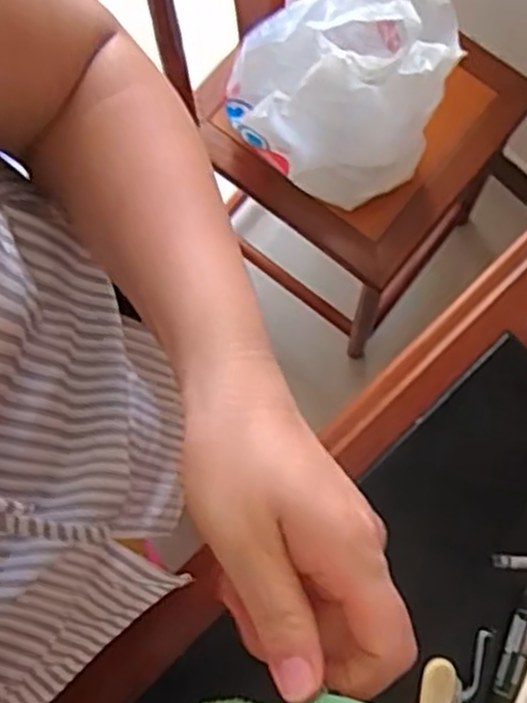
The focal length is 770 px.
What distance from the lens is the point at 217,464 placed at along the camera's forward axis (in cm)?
27.6

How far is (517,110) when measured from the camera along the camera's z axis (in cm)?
109.1

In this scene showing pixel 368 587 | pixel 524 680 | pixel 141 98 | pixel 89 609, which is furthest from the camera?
pixel 524 680

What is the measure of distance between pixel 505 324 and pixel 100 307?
35.8cm

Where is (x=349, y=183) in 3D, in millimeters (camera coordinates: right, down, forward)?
(112, -214, 1003)

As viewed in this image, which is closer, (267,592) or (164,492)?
(267,592)

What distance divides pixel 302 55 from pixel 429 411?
50.6 cm

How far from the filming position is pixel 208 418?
0.286 m

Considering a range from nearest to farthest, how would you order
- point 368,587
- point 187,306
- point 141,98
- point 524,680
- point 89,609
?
point 368,587 < point 187,306 < point 141,98 < point 89,609 < point 524,680

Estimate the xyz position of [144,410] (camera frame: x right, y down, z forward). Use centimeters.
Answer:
(-7.2, 3.7, 47.3)

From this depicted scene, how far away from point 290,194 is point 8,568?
76.3cm

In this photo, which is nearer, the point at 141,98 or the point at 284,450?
the point at 284,450

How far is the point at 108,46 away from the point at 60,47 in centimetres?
4.7

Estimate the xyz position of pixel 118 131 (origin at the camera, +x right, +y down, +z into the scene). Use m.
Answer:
(-0.063, -0.095, 0.347)

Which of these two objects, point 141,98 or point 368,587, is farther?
point 141,98

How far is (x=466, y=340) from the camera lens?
0.636 m

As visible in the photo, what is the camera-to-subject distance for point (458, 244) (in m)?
1.496

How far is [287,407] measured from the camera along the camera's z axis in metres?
0.296

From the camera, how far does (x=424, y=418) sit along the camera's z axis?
625 mm

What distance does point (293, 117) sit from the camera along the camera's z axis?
894mm

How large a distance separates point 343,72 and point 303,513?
71.1 cm

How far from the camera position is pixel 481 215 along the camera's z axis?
148.3 cm

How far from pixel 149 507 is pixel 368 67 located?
24.26 inches
